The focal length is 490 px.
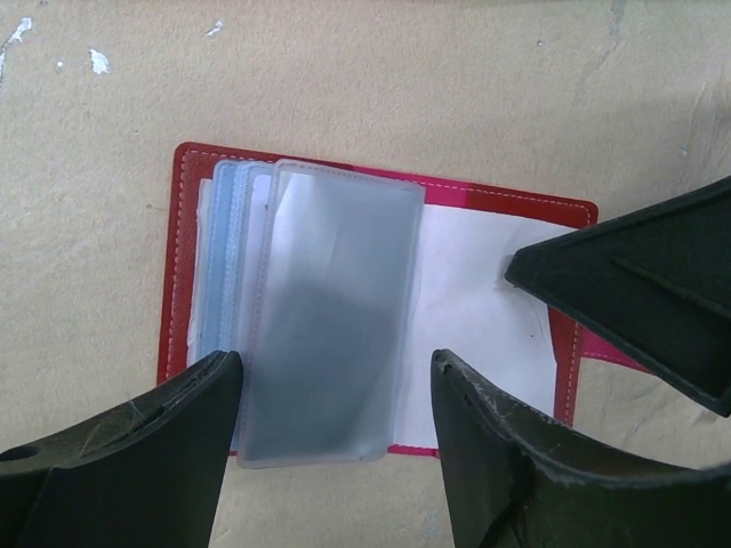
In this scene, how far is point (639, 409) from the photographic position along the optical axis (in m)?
0.22

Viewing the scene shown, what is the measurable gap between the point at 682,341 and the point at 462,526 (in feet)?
0.28

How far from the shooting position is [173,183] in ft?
0.51

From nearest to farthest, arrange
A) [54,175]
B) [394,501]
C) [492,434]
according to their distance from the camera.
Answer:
[492,434], [54,175], [394,501]

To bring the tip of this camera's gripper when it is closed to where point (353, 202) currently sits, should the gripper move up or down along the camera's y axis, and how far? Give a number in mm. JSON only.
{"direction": "up", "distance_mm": 50}

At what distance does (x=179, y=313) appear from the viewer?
161 mm

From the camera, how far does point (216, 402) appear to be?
12.0 centimetres

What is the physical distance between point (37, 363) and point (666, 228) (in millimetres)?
200

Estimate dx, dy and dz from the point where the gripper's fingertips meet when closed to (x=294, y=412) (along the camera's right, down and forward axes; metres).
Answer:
(-0.014, 0.020, 0.017)

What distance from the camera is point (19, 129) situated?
0.476ft

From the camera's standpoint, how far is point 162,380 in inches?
6.45

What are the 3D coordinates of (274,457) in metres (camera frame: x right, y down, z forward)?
(-0.031, 0.063, 0.166)

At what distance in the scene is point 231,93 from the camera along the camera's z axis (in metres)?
0.16

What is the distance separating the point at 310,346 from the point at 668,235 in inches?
4.54

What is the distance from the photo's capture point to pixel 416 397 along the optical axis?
187mm

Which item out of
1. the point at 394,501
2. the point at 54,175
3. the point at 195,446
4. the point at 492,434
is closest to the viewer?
the point at 492,434

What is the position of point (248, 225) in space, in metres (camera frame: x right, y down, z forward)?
(-0.037, -0.015, 0.156)

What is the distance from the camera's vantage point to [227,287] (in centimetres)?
15.9

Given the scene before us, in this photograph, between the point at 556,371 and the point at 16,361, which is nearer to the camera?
the point at 16,361

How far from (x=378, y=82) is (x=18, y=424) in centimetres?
16.5

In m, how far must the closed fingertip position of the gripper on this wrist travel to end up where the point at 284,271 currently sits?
0.03

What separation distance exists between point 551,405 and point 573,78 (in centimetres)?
13.1

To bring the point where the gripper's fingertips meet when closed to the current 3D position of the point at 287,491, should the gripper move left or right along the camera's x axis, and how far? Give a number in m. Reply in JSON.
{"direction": "left", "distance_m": 0.020}

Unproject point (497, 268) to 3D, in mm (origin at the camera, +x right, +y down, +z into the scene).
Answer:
(51, -2, 190)

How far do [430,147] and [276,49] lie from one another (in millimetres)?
62

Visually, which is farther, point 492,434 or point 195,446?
point 195,446
